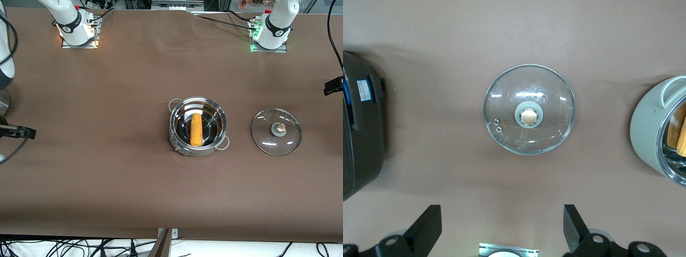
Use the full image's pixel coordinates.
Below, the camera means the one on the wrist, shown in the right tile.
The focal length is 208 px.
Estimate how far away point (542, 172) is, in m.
0.59
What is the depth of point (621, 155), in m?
0.57
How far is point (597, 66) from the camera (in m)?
0.51
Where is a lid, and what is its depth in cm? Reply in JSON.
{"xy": [530, 114], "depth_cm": 49.1}
